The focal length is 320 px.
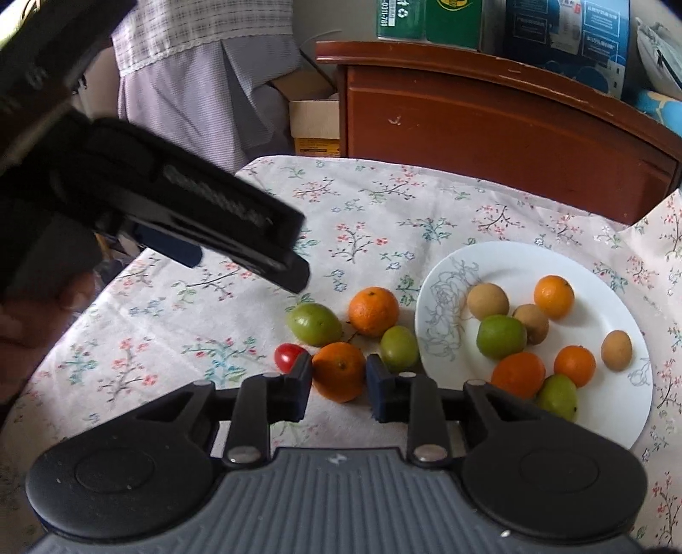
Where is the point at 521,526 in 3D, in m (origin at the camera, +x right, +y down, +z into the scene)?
(0.030, 0.039, 0.034)

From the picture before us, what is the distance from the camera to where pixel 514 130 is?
28.0 cm

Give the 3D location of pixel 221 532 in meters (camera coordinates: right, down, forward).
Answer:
(-0.018, 0.038, 0.035)

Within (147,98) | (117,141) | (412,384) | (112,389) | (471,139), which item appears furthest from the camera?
(147,98)

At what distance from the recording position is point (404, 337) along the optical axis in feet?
0.608

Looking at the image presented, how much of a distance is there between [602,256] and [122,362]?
18.17 inches

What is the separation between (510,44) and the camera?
376mm

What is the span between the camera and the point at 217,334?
0.695ft

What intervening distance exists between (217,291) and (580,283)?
313mm

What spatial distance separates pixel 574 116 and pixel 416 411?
35.4 cm

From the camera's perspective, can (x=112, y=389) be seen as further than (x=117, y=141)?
Yes

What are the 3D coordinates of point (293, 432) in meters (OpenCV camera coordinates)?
(-0.024, 0.080, 0.162)

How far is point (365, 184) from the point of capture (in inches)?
14.11

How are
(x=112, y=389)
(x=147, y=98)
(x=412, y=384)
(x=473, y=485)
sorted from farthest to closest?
(x=147, y=98) → (x=112, y=389) → (x=412, y=384) → (x=473, y=485)

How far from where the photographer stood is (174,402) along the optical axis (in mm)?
76

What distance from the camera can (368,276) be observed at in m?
0.249

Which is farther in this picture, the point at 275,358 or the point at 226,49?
the point at 226,49

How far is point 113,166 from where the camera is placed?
6.8cm

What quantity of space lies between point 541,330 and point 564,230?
195mm

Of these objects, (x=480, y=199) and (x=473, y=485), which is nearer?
(x=473, y=485)

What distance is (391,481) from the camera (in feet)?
0.161

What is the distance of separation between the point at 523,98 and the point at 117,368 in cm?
44.5

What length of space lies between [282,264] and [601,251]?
352 mm
